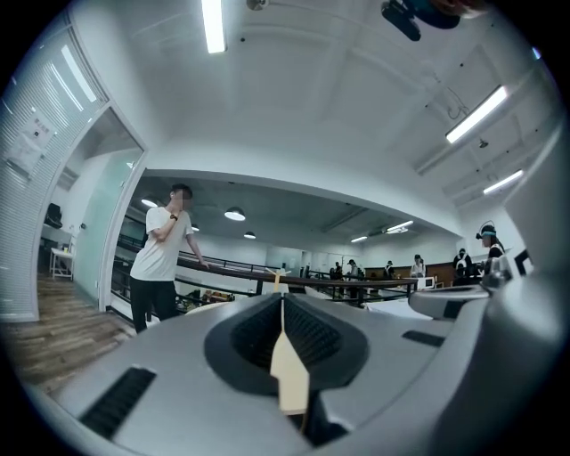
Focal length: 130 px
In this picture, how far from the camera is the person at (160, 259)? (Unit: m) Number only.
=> 0.9
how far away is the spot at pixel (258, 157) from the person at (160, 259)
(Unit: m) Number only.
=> 1.7
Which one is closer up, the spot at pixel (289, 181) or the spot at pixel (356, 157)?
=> spot at pixel (289, 181)
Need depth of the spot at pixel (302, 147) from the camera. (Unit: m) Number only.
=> 1.9
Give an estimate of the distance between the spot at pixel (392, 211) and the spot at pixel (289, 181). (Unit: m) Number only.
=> 1.8
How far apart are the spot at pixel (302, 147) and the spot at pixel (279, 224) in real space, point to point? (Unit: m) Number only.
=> 5.0
